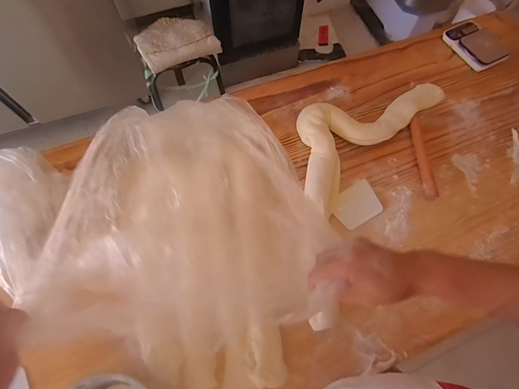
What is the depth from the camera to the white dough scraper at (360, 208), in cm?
71.5
